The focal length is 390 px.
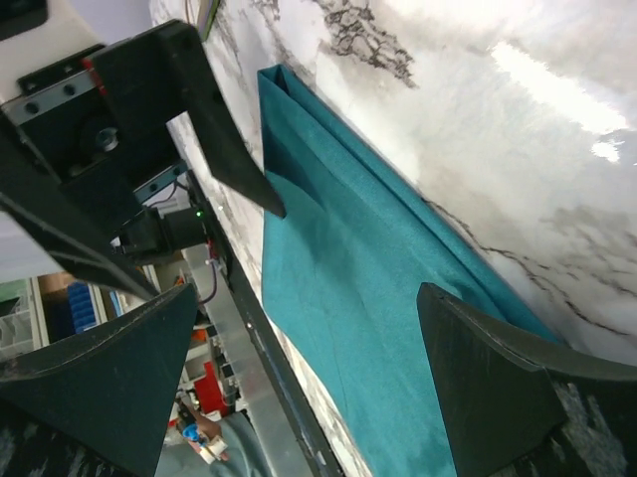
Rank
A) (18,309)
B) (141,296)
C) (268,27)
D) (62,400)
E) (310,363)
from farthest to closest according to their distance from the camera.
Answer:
(18,309) → (310,363) → (268,27) → (141,296) → (62,400)

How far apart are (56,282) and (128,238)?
2339 mm

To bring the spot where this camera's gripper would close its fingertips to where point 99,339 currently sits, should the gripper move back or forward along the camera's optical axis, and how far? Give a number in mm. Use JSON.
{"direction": "back", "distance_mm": 58}

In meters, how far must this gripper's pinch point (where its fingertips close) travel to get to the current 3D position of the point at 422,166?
0.07

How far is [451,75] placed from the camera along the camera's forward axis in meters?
0.14

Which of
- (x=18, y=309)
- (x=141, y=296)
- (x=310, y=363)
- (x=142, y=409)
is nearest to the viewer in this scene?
(x=142, y=409)

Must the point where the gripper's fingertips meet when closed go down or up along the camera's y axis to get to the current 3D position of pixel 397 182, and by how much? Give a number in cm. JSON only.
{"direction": "up", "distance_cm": 4.6}

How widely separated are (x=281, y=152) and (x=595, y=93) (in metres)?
0.19

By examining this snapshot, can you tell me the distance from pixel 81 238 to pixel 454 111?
183 millimetres

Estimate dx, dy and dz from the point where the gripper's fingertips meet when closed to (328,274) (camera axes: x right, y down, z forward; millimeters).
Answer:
(11, 4, 118)

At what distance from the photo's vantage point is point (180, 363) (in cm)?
13.3

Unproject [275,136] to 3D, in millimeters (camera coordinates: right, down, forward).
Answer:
(-30, -68, 257)

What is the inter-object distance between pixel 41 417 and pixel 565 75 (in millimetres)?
141

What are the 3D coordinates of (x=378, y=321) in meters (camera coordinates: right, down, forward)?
(0.033, 0.047, 0.225)

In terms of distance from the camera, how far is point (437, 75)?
5.54 inches

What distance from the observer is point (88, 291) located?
240.5 centimetres

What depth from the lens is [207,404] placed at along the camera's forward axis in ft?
3.87

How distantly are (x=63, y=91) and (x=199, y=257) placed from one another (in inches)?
28.52

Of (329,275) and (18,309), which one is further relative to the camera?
(18,309)

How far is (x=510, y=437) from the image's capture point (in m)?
0.08

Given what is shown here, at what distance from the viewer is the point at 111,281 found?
22.0cm

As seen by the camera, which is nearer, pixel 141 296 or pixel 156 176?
pixel 141 296

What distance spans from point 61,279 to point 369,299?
9.056 ft

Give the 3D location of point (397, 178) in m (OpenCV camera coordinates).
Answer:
(0.034, -0.028, 0.174)

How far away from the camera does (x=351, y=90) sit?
0.19m

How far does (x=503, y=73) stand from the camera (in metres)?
0.12

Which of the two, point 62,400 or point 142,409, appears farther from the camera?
point 142,409
